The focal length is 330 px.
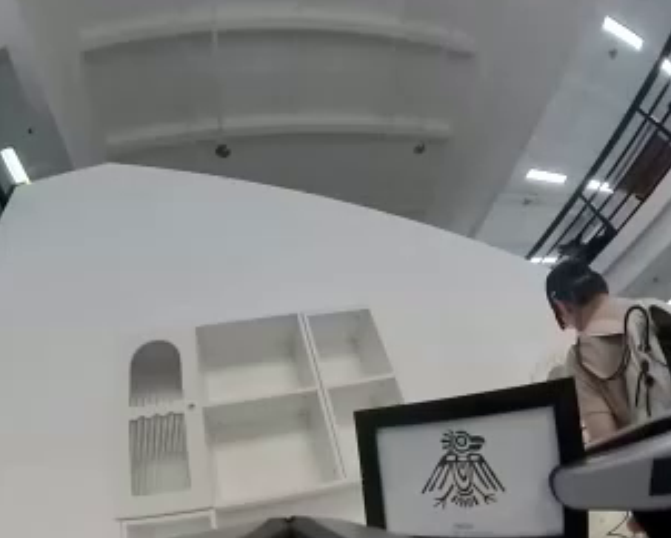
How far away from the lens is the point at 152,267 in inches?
63.92

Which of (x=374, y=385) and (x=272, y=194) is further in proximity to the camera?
(x=272, y=194)

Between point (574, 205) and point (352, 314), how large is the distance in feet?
17.975

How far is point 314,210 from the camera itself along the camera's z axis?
2.202 meters

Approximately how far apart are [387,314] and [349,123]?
4008 mm

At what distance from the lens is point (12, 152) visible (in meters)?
3.023

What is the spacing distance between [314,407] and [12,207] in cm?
258.2

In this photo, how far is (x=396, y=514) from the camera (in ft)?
0.655

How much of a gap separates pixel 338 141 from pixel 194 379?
4.698 metres

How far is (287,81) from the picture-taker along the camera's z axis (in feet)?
14.302

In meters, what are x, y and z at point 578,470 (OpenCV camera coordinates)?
(0.139, 0.101, 0.144)

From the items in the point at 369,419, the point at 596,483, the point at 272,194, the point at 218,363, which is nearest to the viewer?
the point at 596,483

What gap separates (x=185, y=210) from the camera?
2000 millimetres

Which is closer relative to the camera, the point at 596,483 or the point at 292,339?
the point at 596,483

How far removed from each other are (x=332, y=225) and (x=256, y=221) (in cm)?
46.0

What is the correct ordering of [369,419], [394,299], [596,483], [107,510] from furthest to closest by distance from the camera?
[394,299], [107,510], [369,419], [596,483]

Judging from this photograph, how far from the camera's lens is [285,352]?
139.6 cm

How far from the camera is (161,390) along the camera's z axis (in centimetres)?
93.7

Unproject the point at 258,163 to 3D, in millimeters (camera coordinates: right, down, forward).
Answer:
(-1116, -1616, 5048)

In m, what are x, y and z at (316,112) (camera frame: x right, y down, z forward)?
(-0.230, -2.219, 4.743)

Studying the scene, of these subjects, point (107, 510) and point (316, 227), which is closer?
point (107, 510)

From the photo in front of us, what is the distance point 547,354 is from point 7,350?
2.851m

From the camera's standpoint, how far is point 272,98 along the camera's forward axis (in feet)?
14.675
